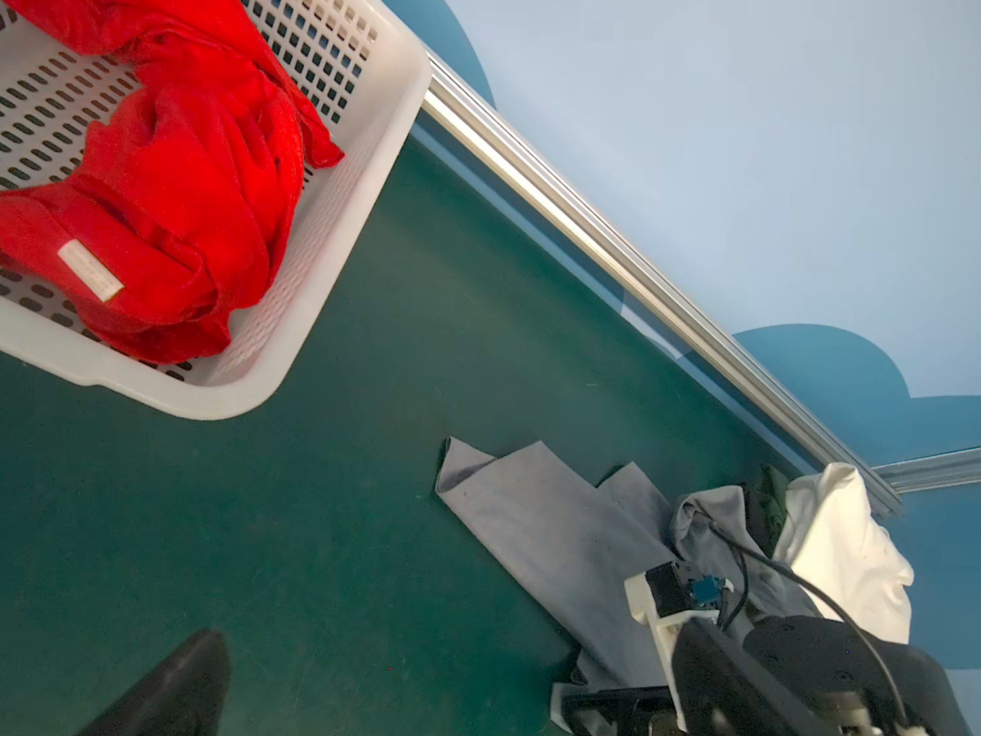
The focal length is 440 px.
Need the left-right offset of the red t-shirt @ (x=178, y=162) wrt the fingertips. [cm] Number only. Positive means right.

-12.9

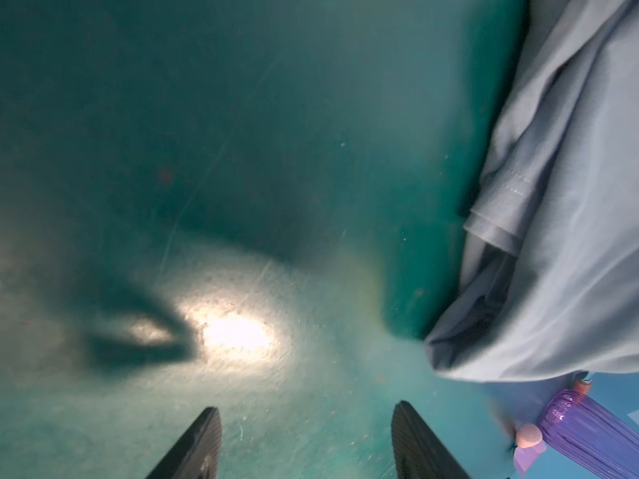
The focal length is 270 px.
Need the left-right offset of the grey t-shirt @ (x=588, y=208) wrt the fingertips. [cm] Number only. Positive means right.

+14.3

